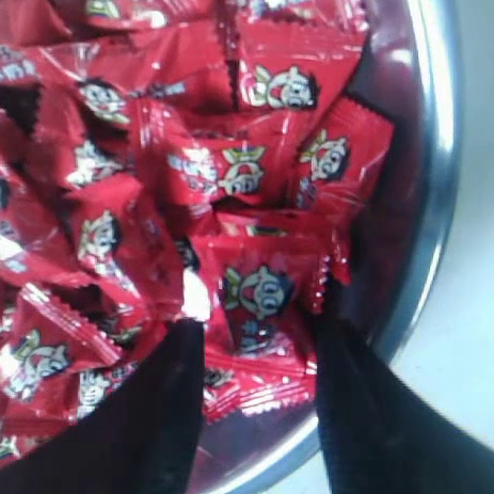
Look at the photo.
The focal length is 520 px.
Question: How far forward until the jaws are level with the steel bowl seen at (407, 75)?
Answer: In the pointing direction, the distance still to close between the jaws and the steel bowl seen at (407, 75) is 0.014 meters.

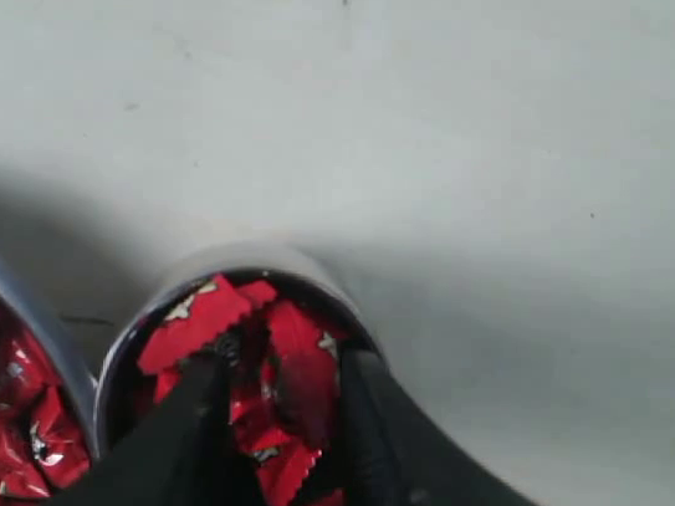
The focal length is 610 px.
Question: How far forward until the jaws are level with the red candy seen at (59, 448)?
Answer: In the pointing direction, the distance still to close between the jaws and the red candy seen at (59, 448) is 0.052 meters.

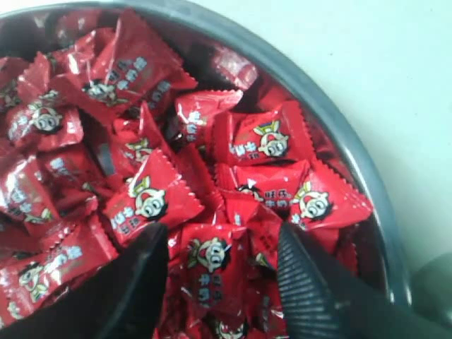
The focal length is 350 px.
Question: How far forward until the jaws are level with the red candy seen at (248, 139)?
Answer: In the pointing direction, the distance still to close between the jaws and the red candy seen at (248, 139) is 0.029 meters.

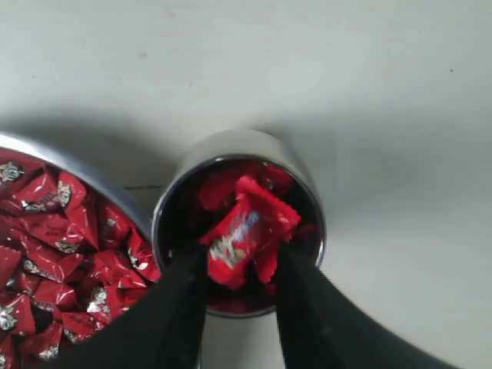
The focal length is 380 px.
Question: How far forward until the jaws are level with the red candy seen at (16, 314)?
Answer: In the pointing direction, the distance still to close between the jaws and the red candy seen at (16, 314) is 0.074 meters.

